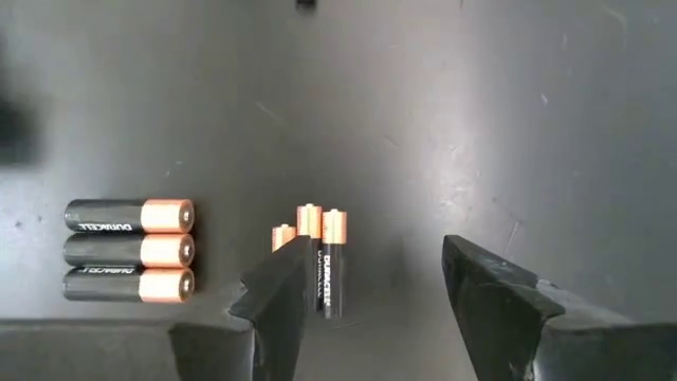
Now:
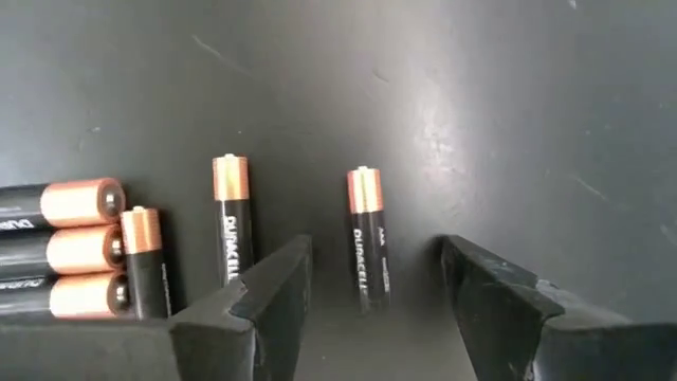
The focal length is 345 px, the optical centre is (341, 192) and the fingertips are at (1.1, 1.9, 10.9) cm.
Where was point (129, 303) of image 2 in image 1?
[192, 292]
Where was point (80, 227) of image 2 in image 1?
[164, 233]
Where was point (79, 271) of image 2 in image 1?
[160, 265]
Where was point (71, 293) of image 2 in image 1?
[153, 281]
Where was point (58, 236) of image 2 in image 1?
[148, 238]
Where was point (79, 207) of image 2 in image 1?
[166, 219]
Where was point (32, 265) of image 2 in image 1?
[128, 257]
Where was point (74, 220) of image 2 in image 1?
[160, 228]
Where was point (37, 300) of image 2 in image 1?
[129, 283]
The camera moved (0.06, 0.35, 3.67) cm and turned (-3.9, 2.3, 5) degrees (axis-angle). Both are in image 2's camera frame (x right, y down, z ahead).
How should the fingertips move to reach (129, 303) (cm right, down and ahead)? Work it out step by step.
In image 1: (192, 292)
Lens distortion: small
Without the rotation = (192, 292) rotated by (3.9, -2.3, -5) degrees = (187, 282)
Parallax in x = 187 - 129 = 58 px
Pixels from centre = 187 - 341 = -154 px
Depth = (focal length · move right - pixels from centre · move ahead) / parallax = (345 · 0.06 - (-154) · 3.67) / 58 = (20.7 - (-565.18)) / 58 = 585.88 / 58 = 10.1 cm
Right of the camera = (x - centre x) · depth / focal length = (129 - 341) · 10.1 / 345 = -6.2 cm
Down from the camera = (y - centre y) · depth / focal length = (303 - 192) · 10.1 / 345 = 3.2 cm
Offset = (right, down, depth) - fingertips = (-6.2, 3.2, 10.1) - (1.1, 1.9, 10.9) = (-7.3, 1.3, -0.8) cm
Between the fingers? no
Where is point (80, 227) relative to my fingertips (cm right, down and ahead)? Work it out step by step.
In image 1: (164, 233)
Lens distortion: small
Without the rotation = (164, 233) rotated by (3.9, -2.3, -5) degrees = (151, 226)
Parallax in x = 151 - 80 = 71 px
Pixels from centre = 151 - 341 = -190 px
Depth = (focal length · move right - pixels from centre · move ahead) / parallax = (345 · 0.06 - (-190) · 3.67) / 71 = (20.7 - (-697.3)) / 71 = 718 / 71 = 10.1 cm
Right of the camera = (x - centre x) · depth / focal length = (80 - 341) · 10.1 / 345 = -7.6 cm
Down from the camera = (y - centre y) · depth / focal length = (227 - 192) · 10.1 / 345 = 1.0 cm
Offset = (right, down, depth) - fingertips = (-7.6, 1.0, 10.1) - (1.1, 1.9, 10.9) = (-8.7, -0.9, -0.8) cm
Between the fingers? no
